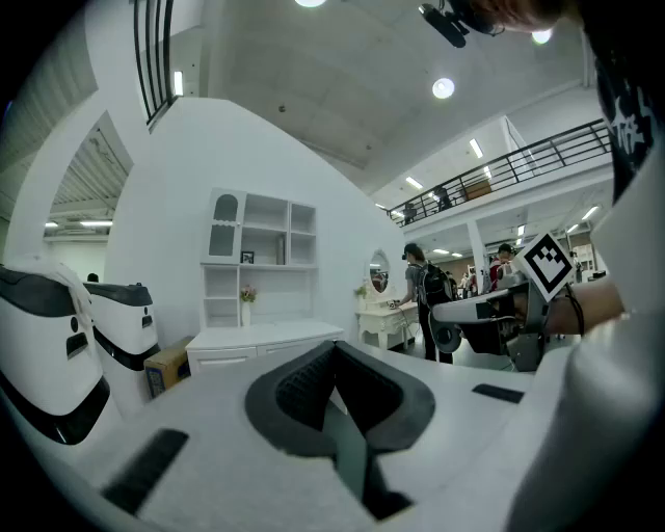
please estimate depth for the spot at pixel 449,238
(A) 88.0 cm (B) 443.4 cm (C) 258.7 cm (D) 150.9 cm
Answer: B
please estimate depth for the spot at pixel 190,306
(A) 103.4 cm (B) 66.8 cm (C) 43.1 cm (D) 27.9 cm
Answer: A
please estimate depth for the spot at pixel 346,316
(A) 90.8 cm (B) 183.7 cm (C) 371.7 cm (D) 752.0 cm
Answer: B
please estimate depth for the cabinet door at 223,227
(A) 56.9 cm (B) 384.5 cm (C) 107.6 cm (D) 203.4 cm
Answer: C
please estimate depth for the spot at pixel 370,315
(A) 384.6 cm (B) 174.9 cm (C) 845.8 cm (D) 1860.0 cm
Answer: B
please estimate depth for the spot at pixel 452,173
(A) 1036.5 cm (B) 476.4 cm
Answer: B
